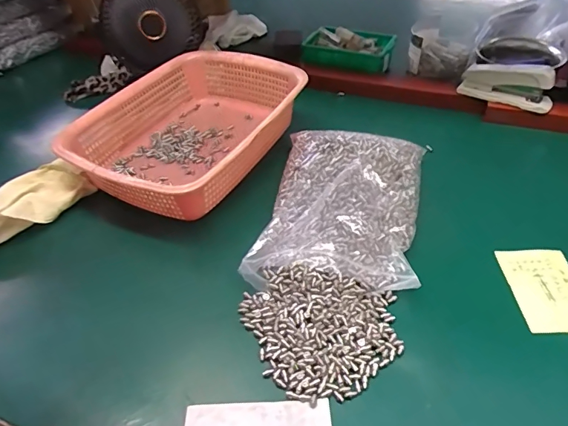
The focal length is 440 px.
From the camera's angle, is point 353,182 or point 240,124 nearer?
point 353,182

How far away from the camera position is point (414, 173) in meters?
0.497

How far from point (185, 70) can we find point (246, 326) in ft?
1.464

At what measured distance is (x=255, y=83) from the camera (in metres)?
0.659

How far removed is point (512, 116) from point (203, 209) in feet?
1.518

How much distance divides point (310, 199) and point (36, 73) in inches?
28.70

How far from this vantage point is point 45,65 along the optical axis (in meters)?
0.912

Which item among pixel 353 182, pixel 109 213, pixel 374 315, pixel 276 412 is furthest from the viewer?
pixel 109 213

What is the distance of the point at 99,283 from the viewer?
48.0 cm

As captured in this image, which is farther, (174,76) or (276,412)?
(174,76)

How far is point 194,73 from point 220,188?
0.270 metres

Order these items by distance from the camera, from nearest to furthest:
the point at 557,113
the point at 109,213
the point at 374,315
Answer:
the point at 374,315 < the point at 109,213 < the point at 557,113

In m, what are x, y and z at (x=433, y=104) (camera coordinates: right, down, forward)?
(0.234, -0.170, 0.682)

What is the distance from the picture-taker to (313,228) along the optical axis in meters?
0.468

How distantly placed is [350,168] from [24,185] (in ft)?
1.302

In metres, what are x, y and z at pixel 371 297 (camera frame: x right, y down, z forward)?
(0.082, 0.079, 0.410)

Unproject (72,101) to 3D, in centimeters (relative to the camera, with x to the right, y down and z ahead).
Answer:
(-37.5, -19.8, 77.4)

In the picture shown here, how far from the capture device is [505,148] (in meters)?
0.624

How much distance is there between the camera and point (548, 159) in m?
0.589

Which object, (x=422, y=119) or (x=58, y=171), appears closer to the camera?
(x=58, y=171)

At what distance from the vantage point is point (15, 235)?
49.4cm

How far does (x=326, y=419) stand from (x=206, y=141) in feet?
1.393

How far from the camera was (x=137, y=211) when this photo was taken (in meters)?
0.528
